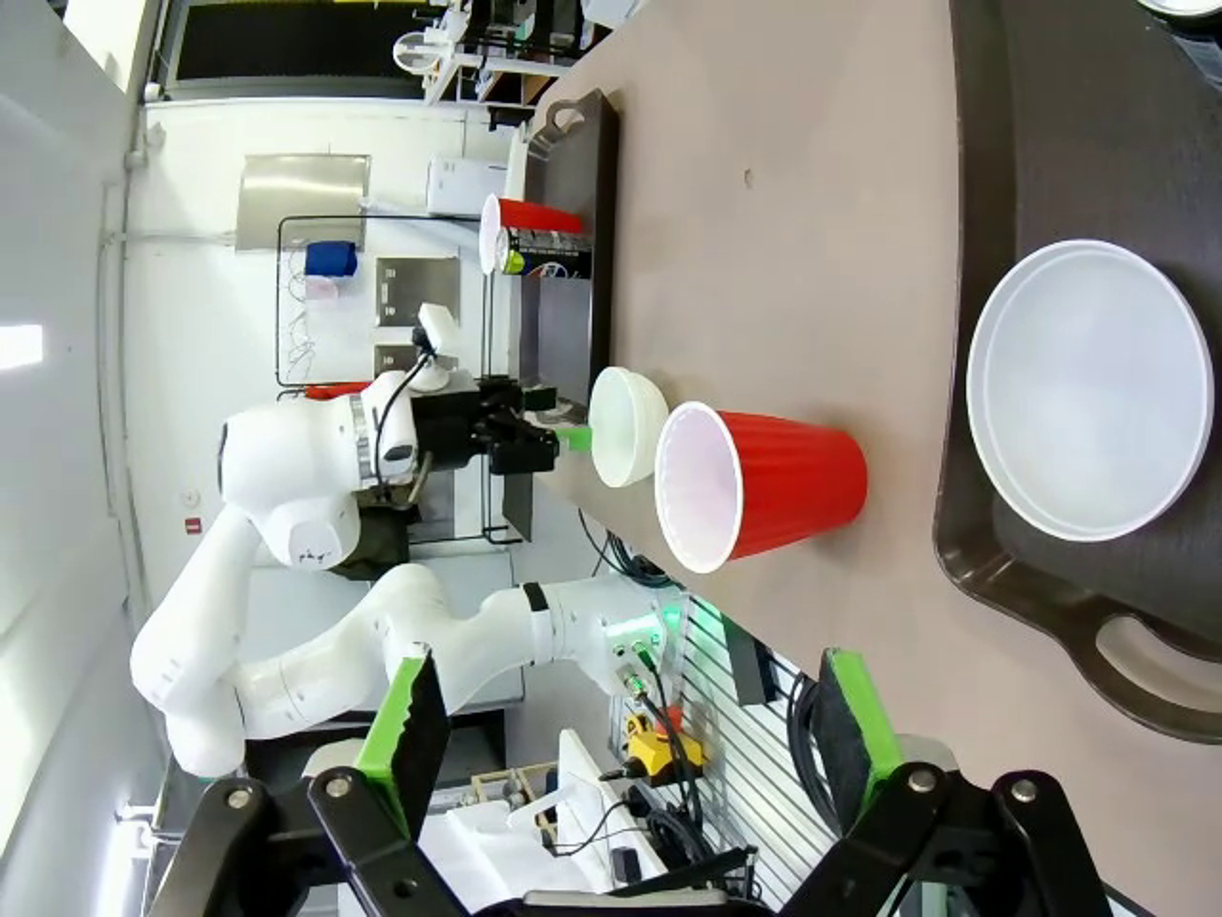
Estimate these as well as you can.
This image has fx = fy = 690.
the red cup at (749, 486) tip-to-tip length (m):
0.127
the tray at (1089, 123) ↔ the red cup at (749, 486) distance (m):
0.253
